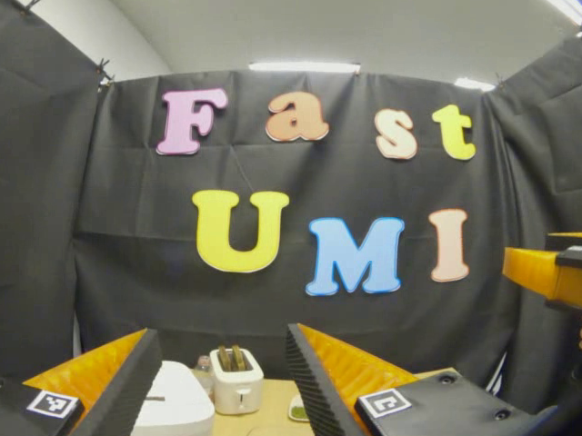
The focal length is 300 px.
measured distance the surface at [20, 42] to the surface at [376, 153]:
1.53 m.
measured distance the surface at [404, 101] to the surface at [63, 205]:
1.51 m.
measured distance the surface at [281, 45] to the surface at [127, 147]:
2.29 m.
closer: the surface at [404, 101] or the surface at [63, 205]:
The surface at [63, 205].
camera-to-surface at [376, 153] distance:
1.08 m.
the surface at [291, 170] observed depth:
1.08 m.
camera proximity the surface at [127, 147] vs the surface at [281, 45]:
The surface at [127, 147].
